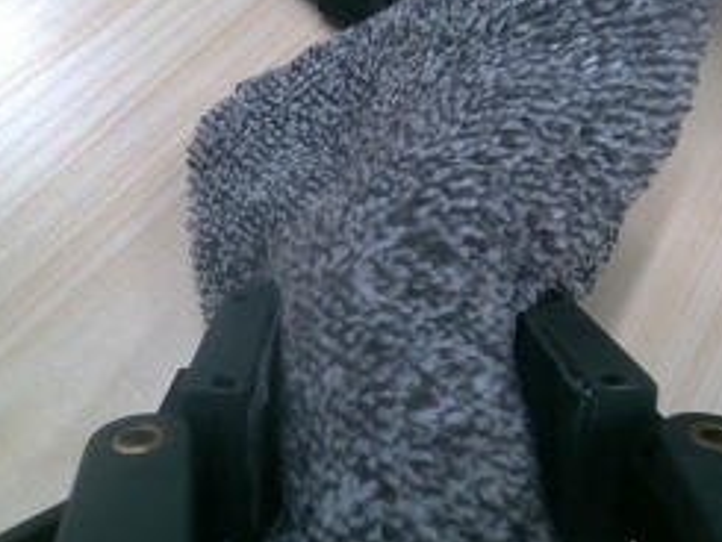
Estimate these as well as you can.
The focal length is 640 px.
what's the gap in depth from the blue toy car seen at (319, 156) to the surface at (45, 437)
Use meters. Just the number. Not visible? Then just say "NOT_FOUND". NOT_FOUND
